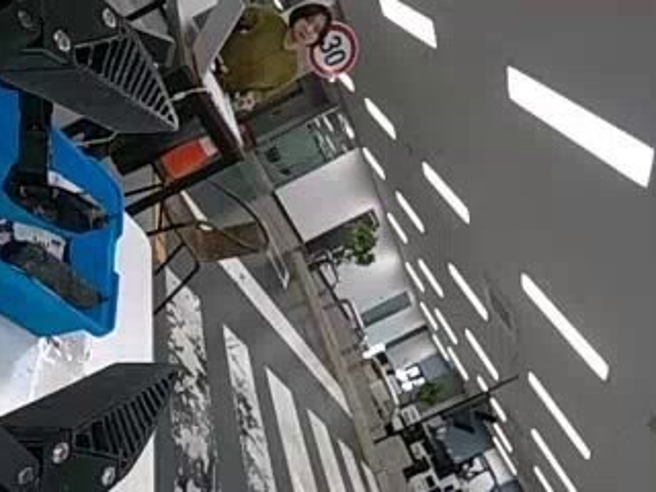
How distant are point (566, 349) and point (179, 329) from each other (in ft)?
13.01

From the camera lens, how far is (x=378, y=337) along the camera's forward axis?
8.96 metres

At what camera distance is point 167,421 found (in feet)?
6.89

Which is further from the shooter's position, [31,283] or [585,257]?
[585,257]

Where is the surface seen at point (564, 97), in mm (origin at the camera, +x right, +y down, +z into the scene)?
(1448, -910, 2671)

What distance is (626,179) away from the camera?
8.446 feet

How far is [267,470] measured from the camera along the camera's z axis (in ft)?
9.51

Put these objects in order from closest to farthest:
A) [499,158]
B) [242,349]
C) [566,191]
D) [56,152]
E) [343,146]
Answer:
[56,152] → [566,191] → [242,349] → [499,158] → [343,146]

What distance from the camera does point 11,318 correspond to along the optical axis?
1.629 ft

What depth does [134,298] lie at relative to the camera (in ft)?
2.56

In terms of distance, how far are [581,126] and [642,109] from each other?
42.4 centimetres

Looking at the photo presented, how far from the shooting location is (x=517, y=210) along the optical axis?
4234 mm

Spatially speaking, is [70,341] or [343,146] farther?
[343,146]

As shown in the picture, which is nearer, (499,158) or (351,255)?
(499,158)

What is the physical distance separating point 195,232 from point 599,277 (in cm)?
296.5

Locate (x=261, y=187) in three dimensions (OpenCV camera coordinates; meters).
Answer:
(-1.295, -1.144, 8.734)

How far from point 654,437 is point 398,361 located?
5.55 m

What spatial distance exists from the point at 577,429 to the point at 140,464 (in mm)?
6222

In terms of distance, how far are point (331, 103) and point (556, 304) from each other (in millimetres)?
6076

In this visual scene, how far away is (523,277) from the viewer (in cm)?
474.1

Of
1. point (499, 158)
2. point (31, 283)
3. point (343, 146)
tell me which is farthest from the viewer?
point (343, 146)

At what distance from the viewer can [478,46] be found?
3.54 metres

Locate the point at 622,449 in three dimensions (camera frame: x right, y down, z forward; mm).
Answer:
(3001, 2083, 4446)
